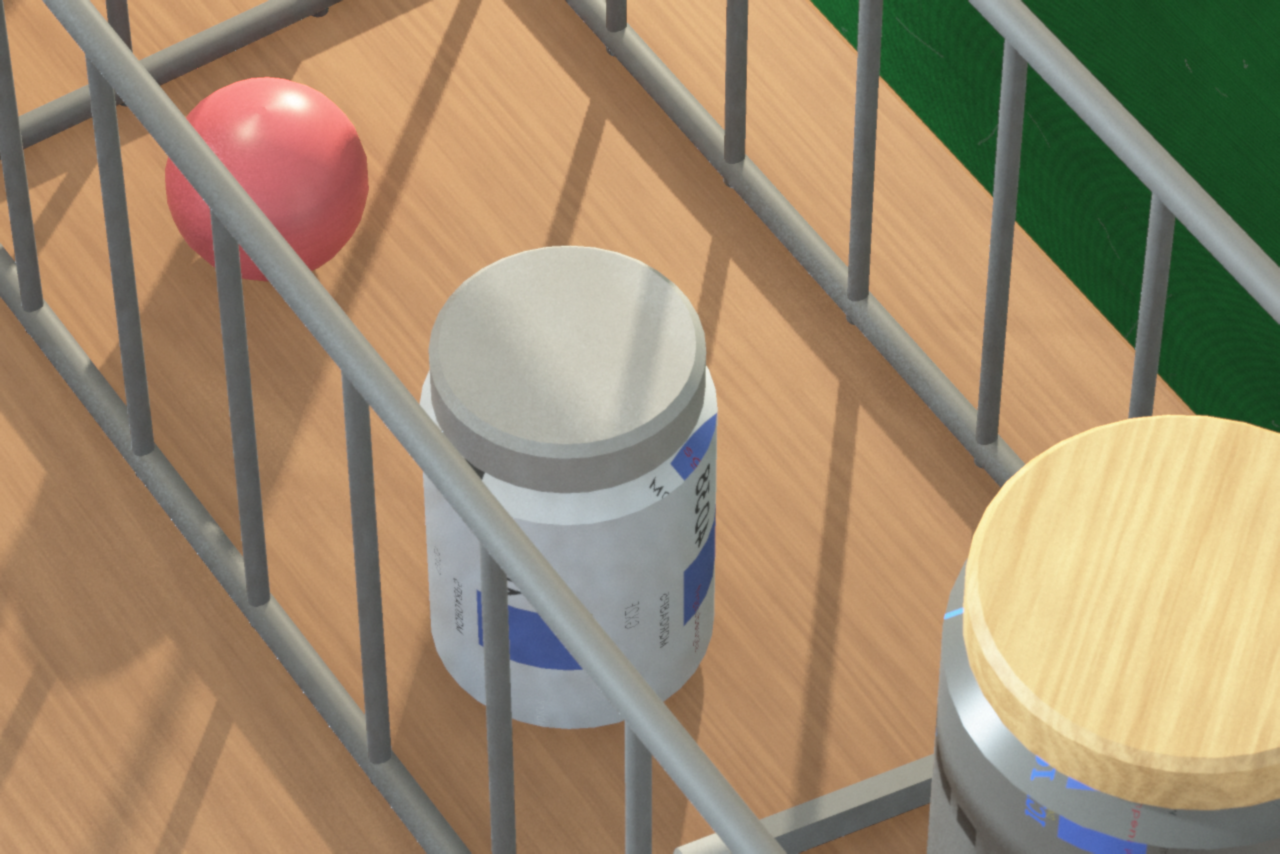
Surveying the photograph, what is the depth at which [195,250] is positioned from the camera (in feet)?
3.886

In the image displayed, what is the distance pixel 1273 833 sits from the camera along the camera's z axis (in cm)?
94.4

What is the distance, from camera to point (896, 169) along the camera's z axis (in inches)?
48.04

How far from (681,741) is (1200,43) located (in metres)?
0.745

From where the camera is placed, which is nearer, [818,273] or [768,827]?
[768,827]

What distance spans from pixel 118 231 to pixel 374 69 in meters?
0.153

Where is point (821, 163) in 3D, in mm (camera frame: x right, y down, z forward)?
(41, -60, 1221)

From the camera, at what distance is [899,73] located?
6.062ft

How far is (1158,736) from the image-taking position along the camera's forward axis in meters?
0.934

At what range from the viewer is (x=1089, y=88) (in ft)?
3.427

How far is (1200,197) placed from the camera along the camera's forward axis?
1027 mm

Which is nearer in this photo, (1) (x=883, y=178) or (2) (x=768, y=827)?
(2) (x=768, y=827)

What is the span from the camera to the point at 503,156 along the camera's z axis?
1.223m

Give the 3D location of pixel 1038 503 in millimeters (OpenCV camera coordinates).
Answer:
(72, 14, 967)

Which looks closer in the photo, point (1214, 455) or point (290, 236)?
point (1214, 455)

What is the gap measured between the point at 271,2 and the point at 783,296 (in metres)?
0.144

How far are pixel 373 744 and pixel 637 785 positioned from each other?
0.462 feet

